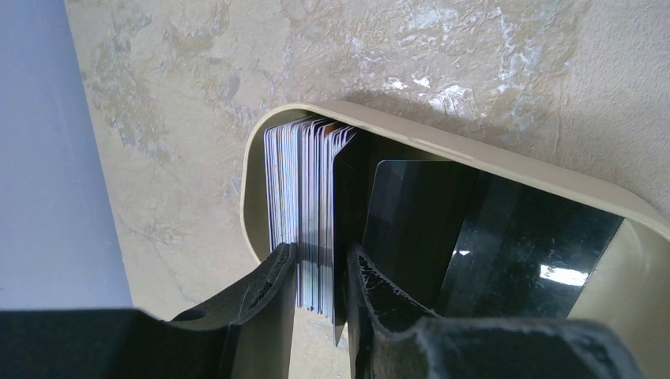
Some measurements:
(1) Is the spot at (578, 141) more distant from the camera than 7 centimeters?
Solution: Yes
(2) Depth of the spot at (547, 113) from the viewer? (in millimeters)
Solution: Approximately 139 millimeters.
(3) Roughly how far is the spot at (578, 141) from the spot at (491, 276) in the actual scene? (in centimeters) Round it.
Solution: 7 centimeters
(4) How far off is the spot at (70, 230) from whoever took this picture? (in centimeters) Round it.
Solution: It's 38 centimeters away.
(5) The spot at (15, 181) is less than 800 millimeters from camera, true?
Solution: Yes
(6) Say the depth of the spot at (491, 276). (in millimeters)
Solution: It's about 166 millimeters away.
